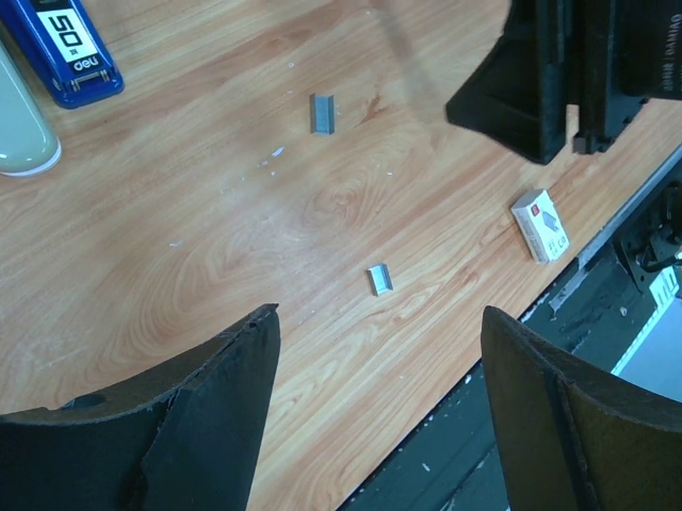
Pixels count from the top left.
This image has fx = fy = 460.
Relative to the camera, the spot at pixel <187, 267> sits at a depth of 26 cm.
Measured from the camera, the spot at pixel <510, 30> is 20 cm away.
Looking through the camera, the spot at pixel <127, 180> is about 25 cm away.
Between the spot at pixel <478, 89> and the spot at pixel <223, 417>, the more distant from the lens is the spot at pixel <478, 89>.
The estimated depth of the spot at pixel <168, 159> from the camera is 26 cm.
Seen from the camera, the spot at pixel <151, 95> lies at a depth of 25 cm.
